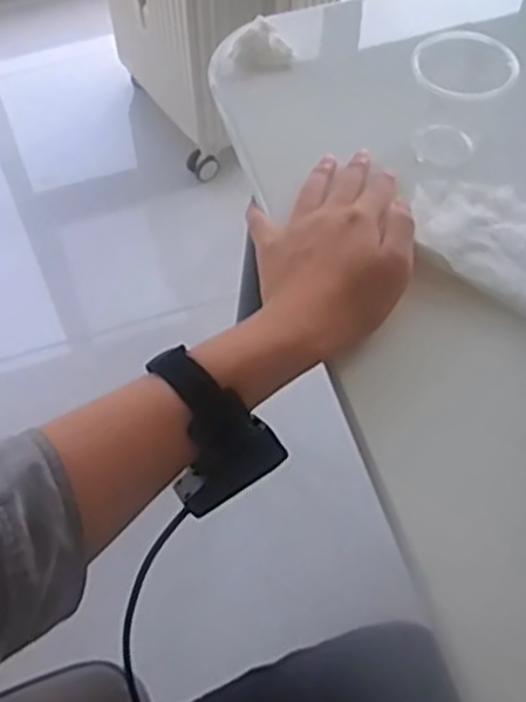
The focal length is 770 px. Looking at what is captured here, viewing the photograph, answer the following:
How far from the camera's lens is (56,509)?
1.267 ft

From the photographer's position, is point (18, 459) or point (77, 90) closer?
point (18, 459)

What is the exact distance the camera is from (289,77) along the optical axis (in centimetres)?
65.2

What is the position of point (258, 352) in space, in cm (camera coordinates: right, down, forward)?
(-0.3, 0.0, 45.0)

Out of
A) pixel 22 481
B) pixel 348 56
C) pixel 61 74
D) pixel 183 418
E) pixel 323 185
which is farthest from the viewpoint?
pixel 61 74

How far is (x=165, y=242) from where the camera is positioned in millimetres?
2591

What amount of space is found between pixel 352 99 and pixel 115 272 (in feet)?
7.31

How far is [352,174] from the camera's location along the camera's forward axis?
0.56m

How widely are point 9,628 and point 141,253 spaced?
2.39 meters

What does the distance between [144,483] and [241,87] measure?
1.252 feet

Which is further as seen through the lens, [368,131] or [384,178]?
[368,131]

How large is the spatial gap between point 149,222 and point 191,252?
0.621 feet

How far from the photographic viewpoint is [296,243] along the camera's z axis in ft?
1.66

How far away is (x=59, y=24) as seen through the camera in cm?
226.2

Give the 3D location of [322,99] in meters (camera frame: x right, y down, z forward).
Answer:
(0.052, -0.219, 0.656)

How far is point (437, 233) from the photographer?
52.8 cm

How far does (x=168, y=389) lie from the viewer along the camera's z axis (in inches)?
16.93

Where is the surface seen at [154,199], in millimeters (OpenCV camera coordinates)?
(-363, -504, 2503)

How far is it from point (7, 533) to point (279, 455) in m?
0.18

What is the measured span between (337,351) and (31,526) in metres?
0.21

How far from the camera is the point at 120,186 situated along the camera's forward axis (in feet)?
8.66

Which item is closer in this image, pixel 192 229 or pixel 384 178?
pixel 384 178

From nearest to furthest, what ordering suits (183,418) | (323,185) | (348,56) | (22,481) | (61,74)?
(22,481) < (183,418) < (323,185) < (348,56) < (61,74)
